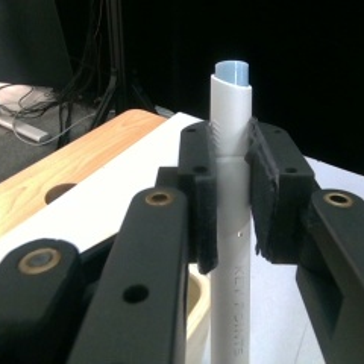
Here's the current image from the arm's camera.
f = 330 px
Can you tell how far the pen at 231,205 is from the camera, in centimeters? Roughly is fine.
Around 10 centimeters.

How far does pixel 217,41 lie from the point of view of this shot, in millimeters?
Around 1186 millimeters.

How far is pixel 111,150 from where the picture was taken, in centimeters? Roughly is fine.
Around 51 centimeters.

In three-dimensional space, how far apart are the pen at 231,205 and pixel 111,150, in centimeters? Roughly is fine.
Around 43 centimeters.

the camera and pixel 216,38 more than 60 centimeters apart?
Yes.

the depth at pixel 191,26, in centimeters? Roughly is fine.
Around 121 centimeters.

